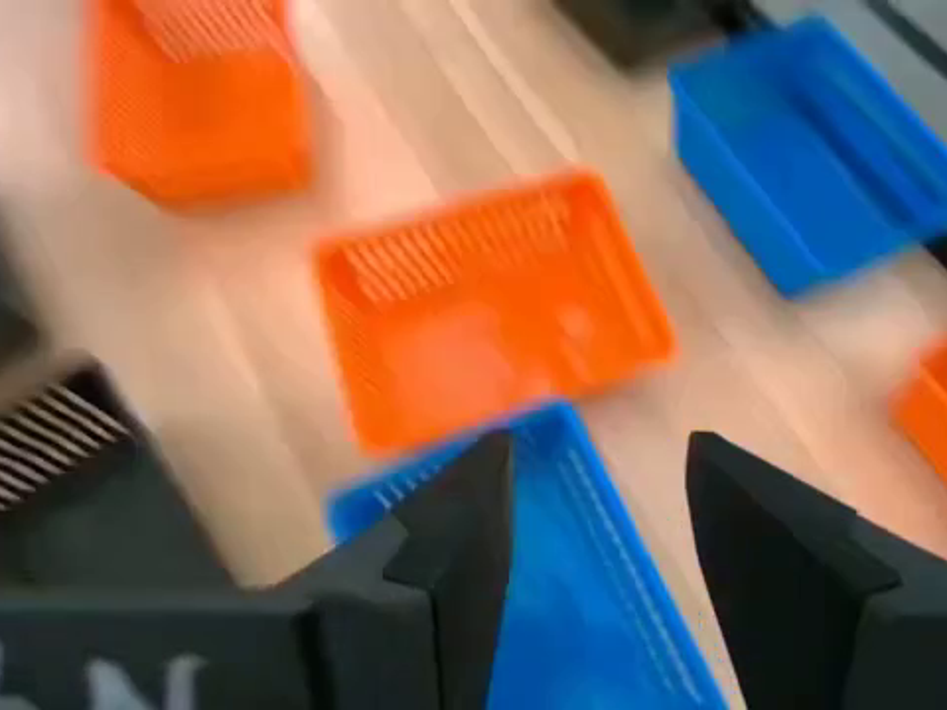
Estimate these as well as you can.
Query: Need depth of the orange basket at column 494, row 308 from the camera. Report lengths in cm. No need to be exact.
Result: around 36 centimetres
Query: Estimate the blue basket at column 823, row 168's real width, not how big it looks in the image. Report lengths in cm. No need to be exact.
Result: around 13 centimetres
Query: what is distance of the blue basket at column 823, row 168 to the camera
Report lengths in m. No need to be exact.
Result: around 0.40 metres
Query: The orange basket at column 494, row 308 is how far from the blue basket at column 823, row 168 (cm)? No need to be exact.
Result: around 23 centimetres
